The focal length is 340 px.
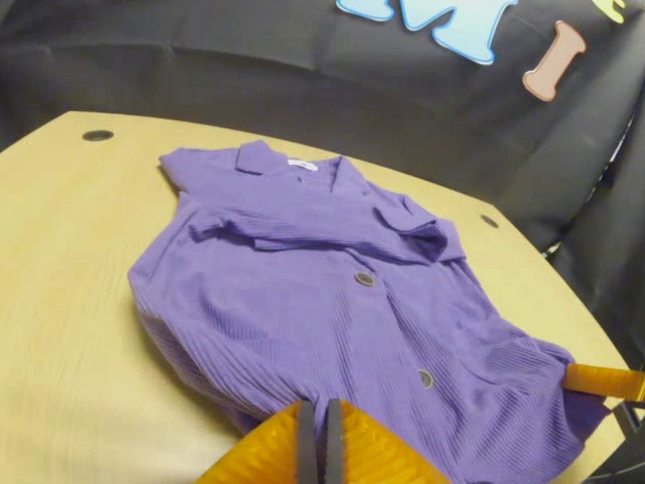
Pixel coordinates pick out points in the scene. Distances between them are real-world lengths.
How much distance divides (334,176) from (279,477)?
55.9cm

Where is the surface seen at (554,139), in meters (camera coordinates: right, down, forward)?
(0.592, -0.314, 0.654)

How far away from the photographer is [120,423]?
0.525 ft

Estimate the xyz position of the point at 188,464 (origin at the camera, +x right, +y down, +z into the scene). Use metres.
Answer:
(-0.088, 0.162, 0.154)

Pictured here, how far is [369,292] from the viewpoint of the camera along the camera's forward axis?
13.51 inches

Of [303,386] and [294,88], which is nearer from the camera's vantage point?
[303,386]

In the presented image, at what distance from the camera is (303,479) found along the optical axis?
78 mm

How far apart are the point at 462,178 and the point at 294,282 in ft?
2.205

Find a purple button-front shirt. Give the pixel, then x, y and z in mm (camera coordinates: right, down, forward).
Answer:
[320,302], at (-2, 65, 309)

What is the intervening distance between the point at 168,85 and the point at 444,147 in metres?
0.673

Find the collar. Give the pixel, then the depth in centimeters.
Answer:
(289, 160), 58.8 centimeters

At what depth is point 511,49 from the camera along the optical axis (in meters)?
0.568

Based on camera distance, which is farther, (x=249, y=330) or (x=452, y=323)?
(x=452, y=323)

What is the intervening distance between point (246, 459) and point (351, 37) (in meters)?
0.766

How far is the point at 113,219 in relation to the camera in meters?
0.329

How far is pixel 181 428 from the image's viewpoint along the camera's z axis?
175 mm

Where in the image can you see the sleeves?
(330, 230)

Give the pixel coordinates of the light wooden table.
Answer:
[1,333]

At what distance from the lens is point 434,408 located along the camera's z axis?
23.8 centimetres

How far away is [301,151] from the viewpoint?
2.285 ft

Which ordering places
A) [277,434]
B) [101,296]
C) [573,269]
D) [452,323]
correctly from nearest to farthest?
[277,434] → [101,296] → [452,323] → [573,269]
